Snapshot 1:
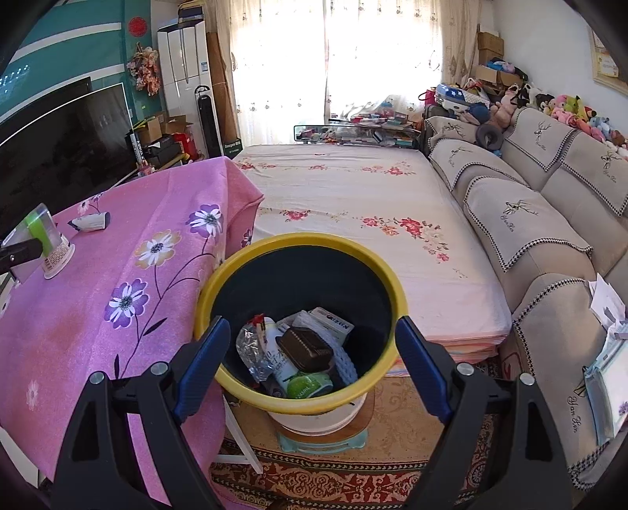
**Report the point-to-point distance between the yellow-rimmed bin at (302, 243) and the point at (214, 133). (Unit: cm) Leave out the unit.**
232.3

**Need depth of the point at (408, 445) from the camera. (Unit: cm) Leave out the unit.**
57.5

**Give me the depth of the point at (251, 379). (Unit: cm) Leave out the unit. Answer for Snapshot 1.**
28.2

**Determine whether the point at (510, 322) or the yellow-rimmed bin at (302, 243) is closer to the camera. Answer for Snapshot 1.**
yellow-rimmed bin at (302, 243)

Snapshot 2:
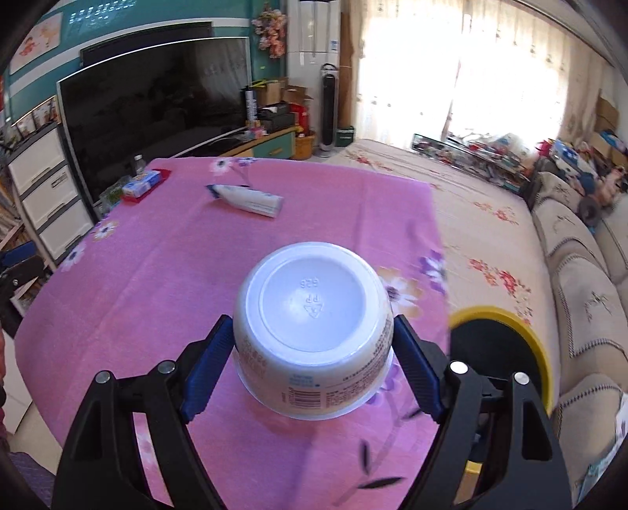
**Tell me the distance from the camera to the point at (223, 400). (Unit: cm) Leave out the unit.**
16.3

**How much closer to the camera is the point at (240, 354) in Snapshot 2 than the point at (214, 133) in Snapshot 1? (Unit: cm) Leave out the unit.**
195.6

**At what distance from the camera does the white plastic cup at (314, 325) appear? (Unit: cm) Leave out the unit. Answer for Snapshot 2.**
9.2

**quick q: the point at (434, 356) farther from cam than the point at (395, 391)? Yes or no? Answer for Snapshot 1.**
No.

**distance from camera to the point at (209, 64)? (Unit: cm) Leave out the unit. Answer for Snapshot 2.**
121.1

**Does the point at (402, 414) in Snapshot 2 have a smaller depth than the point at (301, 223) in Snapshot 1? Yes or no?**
Yes.

